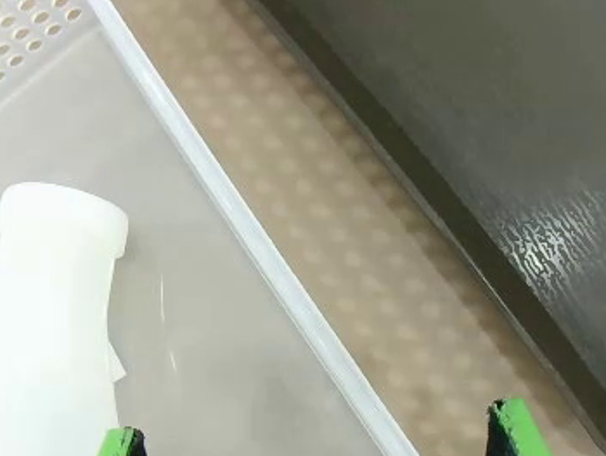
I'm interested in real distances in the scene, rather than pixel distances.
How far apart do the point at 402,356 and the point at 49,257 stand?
0.140 m

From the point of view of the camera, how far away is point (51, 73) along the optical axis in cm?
28.2

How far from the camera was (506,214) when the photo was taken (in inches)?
9.56

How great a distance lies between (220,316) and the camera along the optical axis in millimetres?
254

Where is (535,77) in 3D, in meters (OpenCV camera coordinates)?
(0.099, -0.065, 0.250)

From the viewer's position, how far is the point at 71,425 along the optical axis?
7.67 inches

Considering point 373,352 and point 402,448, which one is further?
point 373,352

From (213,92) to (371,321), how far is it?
11.9 centimetres

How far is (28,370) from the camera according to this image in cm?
19.7

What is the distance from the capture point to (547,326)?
0.229 meters

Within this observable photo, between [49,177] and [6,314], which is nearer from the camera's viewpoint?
[6,314]

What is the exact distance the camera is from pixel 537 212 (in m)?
0.241

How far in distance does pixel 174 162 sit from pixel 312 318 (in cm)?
12.1

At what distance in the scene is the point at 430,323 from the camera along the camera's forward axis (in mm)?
243

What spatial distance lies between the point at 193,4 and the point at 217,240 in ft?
0.370

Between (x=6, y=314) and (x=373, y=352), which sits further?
(x=373, y=352)

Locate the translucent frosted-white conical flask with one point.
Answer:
(21, 368)

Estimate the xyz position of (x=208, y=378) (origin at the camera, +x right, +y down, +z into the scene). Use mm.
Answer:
(-39, 62, 250)
